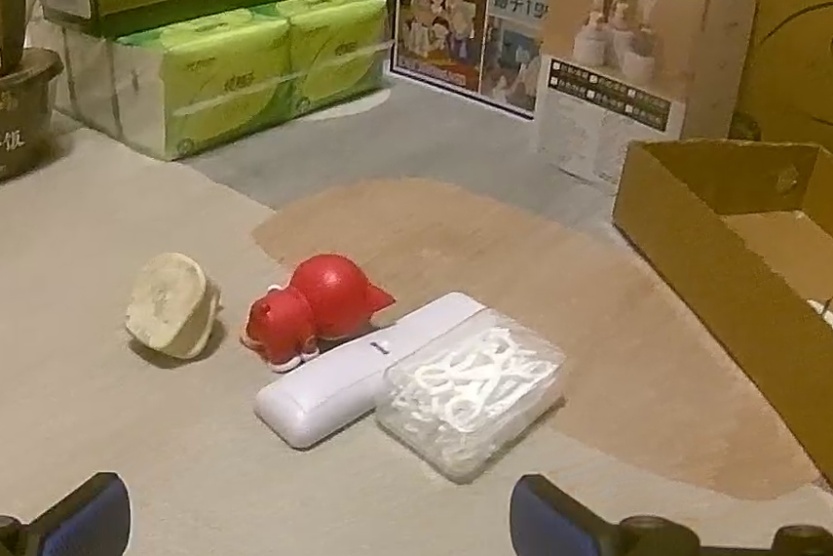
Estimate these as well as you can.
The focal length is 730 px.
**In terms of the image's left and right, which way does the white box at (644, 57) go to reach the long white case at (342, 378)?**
Left

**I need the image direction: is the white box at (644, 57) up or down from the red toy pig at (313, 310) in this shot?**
Up

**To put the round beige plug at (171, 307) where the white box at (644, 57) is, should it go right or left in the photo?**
Right

